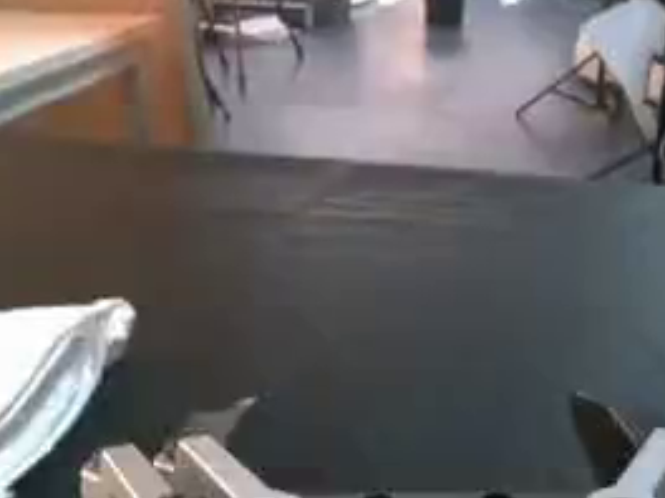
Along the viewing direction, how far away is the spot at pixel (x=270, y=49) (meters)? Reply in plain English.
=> The spot at pixel (x=270, y=49) lies at roughly 4.790 meters from the camera.
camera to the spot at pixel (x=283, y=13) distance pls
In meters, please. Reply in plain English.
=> Along the camera's viewing axis, the spot at pixel (x=283, y=13) is 5.159 meters out.
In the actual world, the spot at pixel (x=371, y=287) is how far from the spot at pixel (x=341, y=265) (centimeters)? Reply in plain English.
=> The spot at pixel (x=341, y=265) lies at a distance from the spot at pixel (x=371, y=287) of about 3.3 centimeters.
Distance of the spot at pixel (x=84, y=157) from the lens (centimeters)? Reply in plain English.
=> From the lens, the spot at pixel (x=84, y=157) is about 71.3 centimeters away.
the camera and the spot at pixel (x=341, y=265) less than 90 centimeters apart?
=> Yep.
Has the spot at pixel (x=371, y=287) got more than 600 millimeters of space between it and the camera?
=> Nope.
